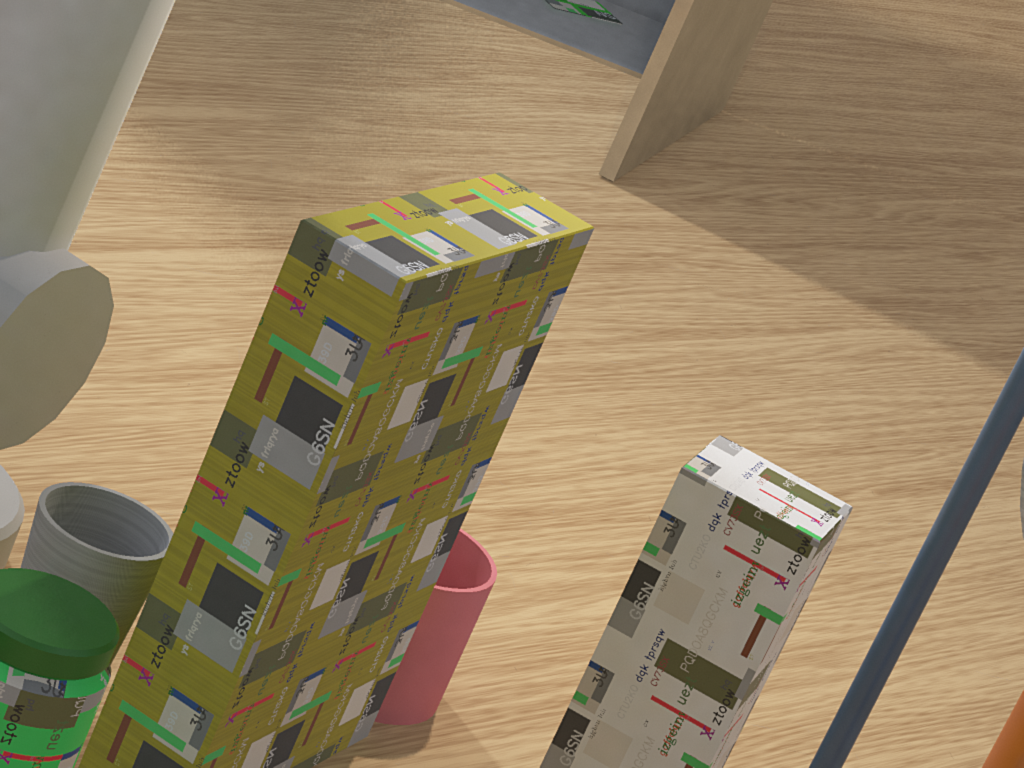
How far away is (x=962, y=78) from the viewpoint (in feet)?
11.236

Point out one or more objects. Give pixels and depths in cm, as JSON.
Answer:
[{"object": "box", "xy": [339, 477], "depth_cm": 132.2}]

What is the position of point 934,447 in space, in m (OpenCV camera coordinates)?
(0.318, 0.048, 2.278)

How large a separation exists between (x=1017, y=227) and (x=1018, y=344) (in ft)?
1.205

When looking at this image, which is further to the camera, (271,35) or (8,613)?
(271,35)

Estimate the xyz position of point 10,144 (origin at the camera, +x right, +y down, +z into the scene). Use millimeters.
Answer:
(-236, -113, 1425)

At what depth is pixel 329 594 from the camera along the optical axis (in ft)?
4.552

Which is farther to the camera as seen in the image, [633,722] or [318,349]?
[633,722]

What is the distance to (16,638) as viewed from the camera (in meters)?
1.197

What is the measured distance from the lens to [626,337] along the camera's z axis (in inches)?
87.61

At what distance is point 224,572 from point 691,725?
11.65 inches

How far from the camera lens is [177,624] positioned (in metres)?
1.354

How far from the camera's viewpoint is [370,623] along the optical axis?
145.7cm

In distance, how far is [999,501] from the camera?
7.312ft

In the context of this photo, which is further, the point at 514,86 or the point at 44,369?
the point at 514,86

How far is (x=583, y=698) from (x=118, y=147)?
0.771m

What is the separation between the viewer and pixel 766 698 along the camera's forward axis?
1771mm

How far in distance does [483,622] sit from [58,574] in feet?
1.247
